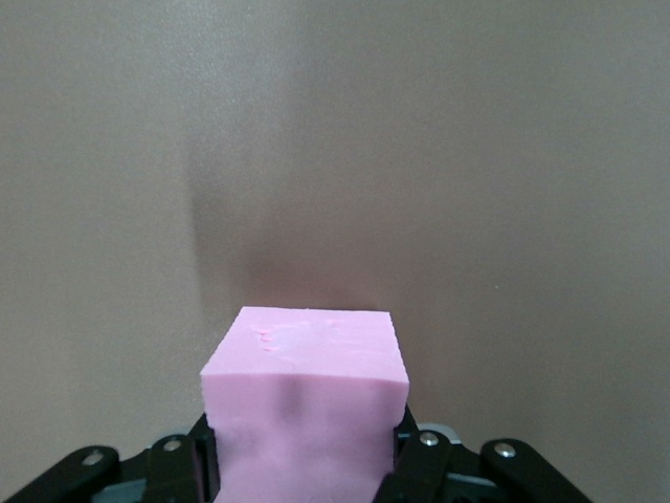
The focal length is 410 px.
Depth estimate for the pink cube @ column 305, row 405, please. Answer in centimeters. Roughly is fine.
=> 12 centimeters
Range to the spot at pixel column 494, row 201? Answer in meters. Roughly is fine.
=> 0.17 meters
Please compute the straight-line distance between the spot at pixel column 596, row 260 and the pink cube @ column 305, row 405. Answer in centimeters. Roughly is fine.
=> 14 centimeters
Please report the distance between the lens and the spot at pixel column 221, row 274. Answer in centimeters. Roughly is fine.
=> 17 centimeters
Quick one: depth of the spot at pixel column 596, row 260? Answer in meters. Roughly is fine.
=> 0.18 meters
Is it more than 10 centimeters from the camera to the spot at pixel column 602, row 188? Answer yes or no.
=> Yes
